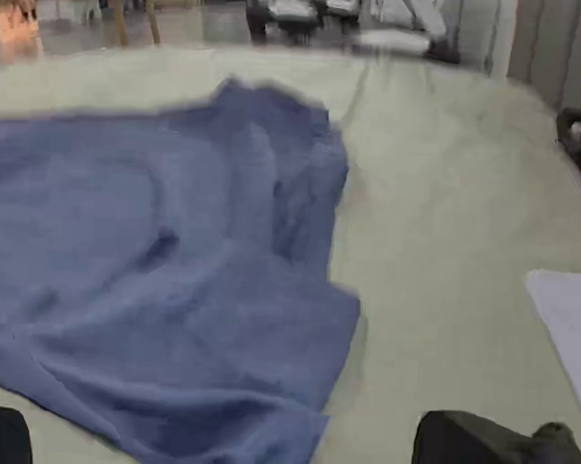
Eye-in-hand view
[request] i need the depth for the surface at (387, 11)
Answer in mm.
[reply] about 4321 mm
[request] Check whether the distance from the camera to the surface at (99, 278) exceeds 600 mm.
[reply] no
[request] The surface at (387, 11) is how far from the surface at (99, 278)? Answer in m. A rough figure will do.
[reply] about 5.16 m
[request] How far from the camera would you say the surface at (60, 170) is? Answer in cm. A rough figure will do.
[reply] about 39 cm
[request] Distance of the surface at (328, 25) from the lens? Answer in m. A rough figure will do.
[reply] about 4.31 m
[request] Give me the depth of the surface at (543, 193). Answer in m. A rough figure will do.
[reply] about 0.44 m
